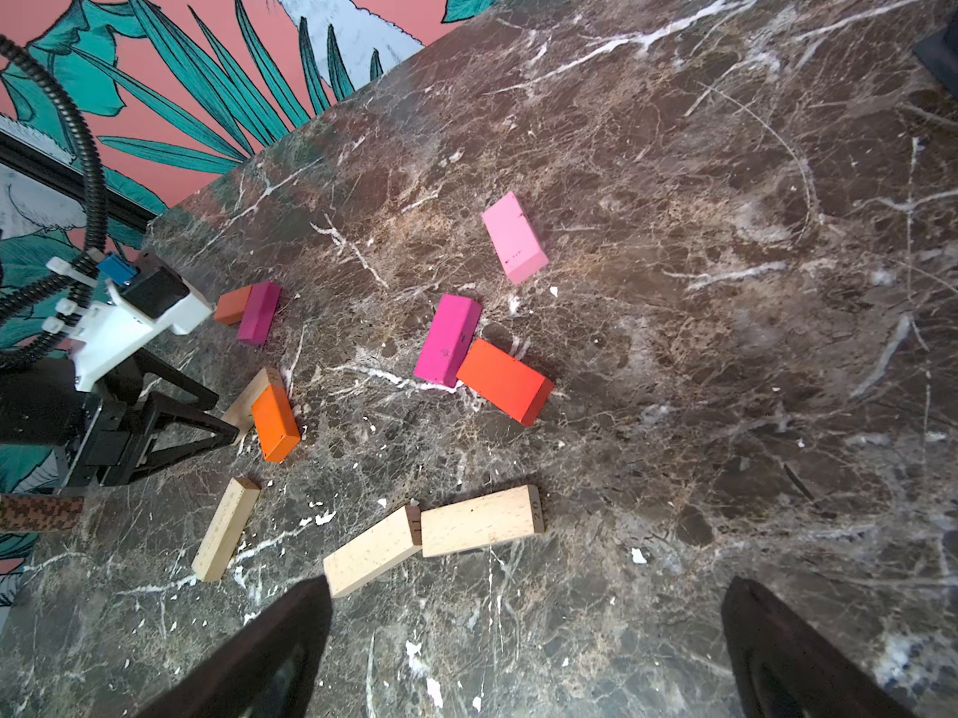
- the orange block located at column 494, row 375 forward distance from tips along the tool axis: 16.4 cm
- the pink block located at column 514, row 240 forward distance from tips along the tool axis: 22.5 cm
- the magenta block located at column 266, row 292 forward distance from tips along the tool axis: 34.0 cm
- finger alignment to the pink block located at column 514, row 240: Left by 0.8 cm, then up by 3.7 cm
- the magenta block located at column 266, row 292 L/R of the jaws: Left
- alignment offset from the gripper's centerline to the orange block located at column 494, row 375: Left by 2.0 cm, then down by 2.9 cm
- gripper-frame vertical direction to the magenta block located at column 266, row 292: Down
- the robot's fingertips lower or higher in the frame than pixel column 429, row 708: Higher
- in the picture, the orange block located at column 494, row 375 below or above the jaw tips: Above
